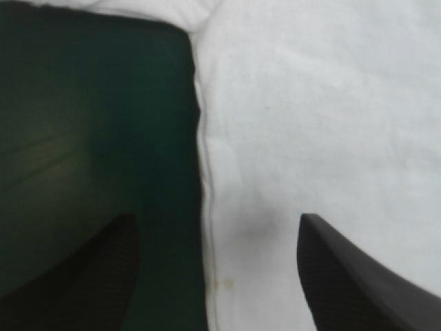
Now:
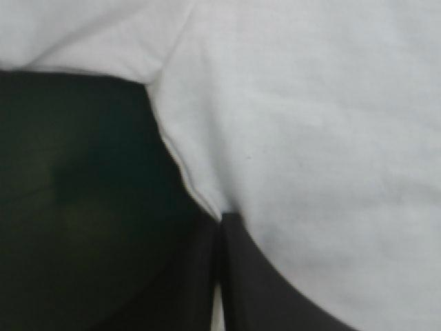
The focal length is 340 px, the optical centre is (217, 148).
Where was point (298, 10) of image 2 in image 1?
out of view
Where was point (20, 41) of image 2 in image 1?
out of view
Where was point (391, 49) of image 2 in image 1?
[413, 33]
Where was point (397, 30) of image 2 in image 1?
[420, 17]
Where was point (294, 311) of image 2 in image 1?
on the gripper
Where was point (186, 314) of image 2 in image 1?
on the gripper
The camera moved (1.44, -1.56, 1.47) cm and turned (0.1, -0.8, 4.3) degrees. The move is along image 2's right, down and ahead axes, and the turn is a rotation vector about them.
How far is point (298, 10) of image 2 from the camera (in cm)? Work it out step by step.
In image 1: out of view, so can't triangulate
Depth by eye ≈ 10.8 cm
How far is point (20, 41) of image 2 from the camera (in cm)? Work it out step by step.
In image 1: out of view, so can't triangulate
Depth by eye ≈ 10.1 cm
